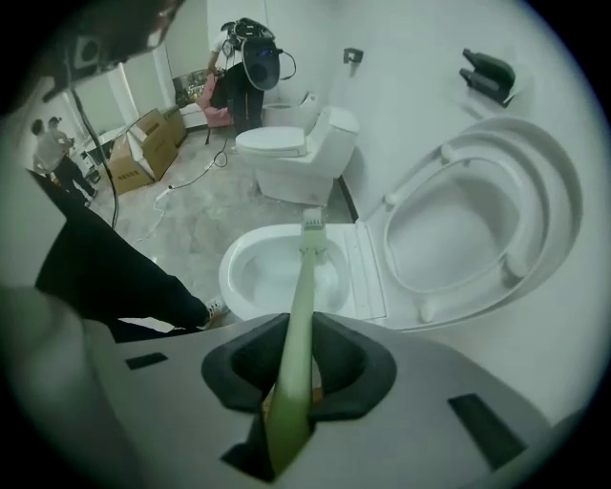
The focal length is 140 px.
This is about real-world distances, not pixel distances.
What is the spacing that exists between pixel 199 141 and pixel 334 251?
2.19m

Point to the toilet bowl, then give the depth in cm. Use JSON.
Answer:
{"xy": [234, 263], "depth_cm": 42.6}

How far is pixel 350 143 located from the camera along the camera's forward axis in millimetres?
656

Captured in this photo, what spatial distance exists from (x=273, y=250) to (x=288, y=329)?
0.42 metres

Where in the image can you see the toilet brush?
(303,278)

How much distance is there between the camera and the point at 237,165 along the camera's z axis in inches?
48.37

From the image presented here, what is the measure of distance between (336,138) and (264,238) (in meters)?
0.62

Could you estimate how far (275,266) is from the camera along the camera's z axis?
22.72 inches

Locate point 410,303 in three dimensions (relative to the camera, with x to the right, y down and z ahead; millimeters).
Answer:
(250, 145, 280)

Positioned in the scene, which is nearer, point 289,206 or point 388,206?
point 388,206

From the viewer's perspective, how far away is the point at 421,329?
0.24 meters

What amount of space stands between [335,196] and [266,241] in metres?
1.16

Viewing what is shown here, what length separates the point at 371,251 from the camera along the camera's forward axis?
444mm

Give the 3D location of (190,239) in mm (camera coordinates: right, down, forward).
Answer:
(-828, -19, 872)

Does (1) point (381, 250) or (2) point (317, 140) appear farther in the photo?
(2) point (317, 140)

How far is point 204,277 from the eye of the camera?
2.581 ft

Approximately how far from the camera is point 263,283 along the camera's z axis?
54.8 centimetres

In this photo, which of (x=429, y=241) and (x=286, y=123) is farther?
(x=286, y=123)

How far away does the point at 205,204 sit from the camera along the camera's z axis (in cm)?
100.5
